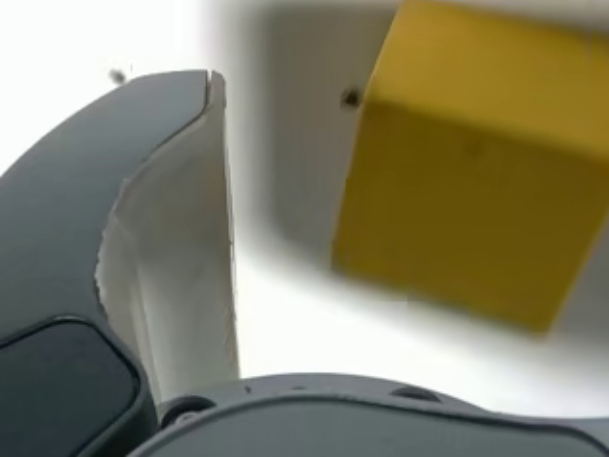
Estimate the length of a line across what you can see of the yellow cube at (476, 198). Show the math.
True size ≈ 5.3 cm
Opposite edges: (446, 300), (529, 22)
Size in pixels = sqrt((529 - 446)^2 + (300 - 22)^2) = 290 px
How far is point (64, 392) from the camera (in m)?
0.067
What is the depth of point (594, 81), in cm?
12.5
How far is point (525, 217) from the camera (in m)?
0.118
